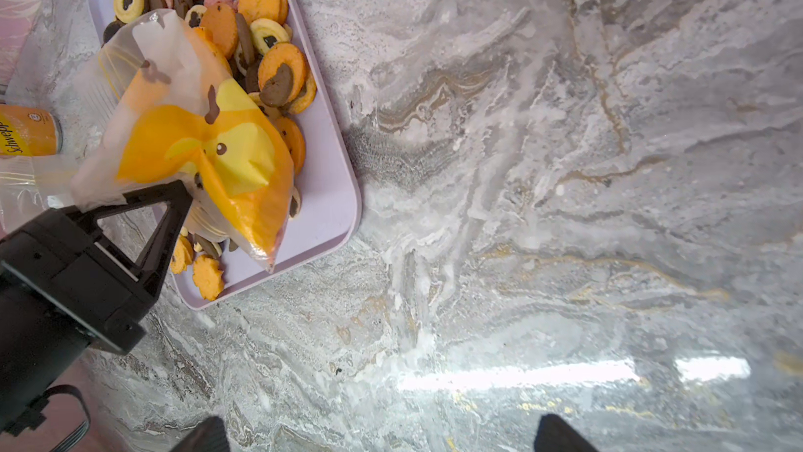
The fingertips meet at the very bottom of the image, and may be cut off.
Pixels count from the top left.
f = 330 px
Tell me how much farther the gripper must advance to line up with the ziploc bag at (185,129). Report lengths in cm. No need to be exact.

Roughly 15 centimetres

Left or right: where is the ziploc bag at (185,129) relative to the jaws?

Left

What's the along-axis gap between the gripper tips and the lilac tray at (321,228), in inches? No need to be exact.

Roughly 7 inches

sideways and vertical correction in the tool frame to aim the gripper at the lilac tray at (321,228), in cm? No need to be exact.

5 centimetres to the left; 2 centimetres down

